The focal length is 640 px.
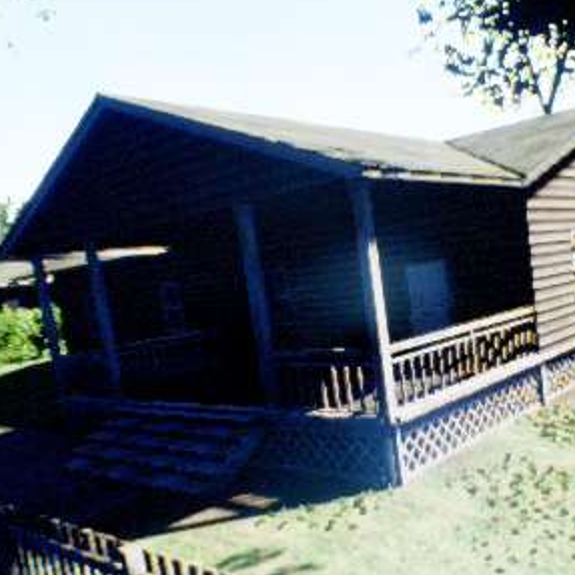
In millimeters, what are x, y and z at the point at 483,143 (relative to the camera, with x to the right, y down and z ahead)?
(5128, -3700, 16333)

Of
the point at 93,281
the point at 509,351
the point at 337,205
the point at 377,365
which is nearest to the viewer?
the point at 377,365

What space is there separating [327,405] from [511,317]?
13.9 feet

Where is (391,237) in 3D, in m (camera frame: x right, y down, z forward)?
(2.49, -1.13, 14.87)

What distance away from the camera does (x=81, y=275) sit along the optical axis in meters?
25.7

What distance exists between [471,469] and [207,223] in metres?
7.20

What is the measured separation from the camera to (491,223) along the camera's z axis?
12.9m

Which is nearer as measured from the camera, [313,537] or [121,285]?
[313,537]

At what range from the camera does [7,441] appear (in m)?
17.6

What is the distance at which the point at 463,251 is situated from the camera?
13.5 metres

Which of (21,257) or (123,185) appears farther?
(21,257)

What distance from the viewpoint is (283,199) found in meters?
10.8

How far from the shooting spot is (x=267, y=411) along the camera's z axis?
10796 millimetres

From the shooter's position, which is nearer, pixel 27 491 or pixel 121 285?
pixel 27 491

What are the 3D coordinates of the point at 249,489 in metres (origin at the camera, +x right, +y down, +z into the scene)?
(-0.55, 3.22, 10.15)

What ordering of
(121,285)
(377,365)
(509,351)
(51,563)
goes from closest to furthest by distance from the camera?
(51,563)
(377,365)
(509,351)
(121,285)

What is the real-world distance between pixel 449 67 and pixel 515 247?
111ft

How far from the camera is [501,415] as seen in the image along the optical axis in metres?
11.3

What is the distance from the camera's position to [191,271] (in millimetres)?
20677

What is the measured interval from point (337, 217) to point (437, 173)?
599 cm

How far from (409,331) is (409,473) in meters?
5.80

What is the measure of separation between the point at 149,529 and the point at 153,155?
6.58 m

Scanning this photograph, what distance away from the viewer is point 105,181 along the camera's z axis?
1370 cm
